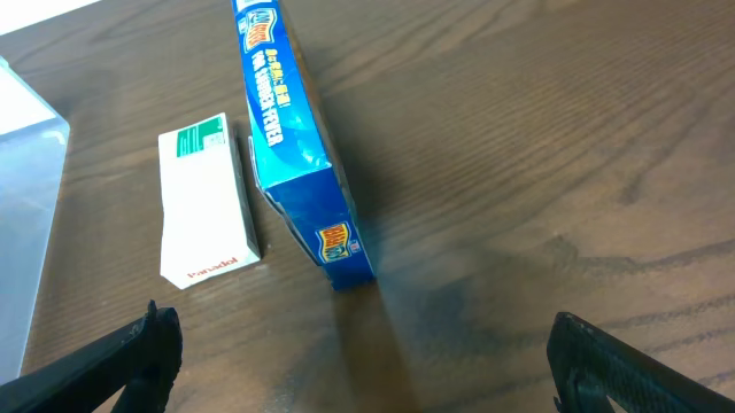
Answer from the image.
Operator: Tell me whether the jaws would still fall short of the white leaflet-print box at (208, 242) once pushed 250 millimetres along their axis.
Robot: no
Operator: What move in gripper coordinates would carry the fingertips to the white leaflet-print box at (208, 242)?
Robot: It's 89 millimetres to the left, 36 millimetres down and 111 millimetres forward.
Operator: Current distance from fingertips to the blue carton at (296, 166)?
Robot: 59 millimetres, roughly.
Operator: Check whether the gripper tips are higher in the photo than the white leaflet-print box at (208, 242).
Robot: No.
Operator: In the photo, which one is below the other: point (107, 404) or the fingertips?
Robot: Point (107, 404) appears below the fingertips in the photo.
